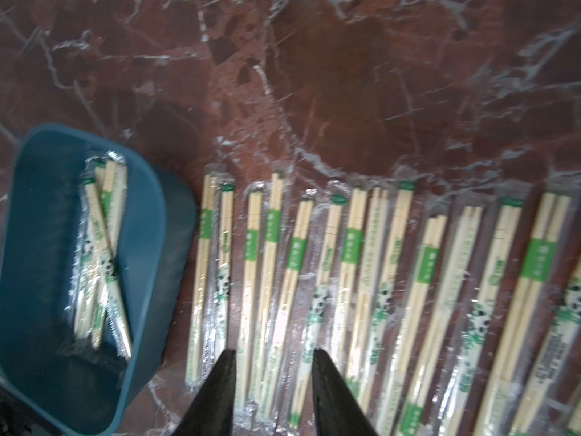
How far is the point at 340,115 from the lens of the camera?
208mm

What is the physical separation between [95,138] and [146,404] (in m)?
0.267

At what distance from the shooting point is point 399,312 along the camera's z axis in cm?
20.3

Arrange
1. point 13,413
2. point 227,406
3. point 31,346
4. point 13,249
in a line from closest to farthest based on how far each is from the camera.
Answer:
1. point 227,406
2. point 13,249
3. point 31,346
4. point 13,413

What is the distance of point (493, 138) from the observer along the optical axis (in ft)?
0.622

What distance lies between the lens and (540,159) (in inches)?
7.30

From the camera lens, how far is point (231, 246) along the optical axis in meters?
0.233

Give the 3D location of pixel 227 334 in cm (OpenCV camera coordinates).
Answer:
(-6.4, 10.8, 24.0)

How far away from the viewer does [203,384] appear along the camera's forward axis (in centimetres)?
7.4

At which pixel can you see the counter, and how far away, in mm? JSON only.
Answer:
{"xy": [346, 75], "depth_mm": 205}

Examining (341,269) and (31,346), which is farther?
(31,346)

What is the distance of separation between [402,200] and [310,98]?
0.109 metres

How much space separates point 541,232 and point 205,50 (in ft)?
0.990

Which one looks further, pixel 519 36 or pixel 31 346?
pixel 31 346

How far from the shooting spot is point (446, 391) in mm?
202

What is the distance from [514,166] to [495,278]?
76 mm

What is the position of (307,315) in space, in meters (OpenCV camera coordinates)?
(0.014, 0.083, 0.223)

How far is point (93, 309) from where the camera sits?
0.854ft
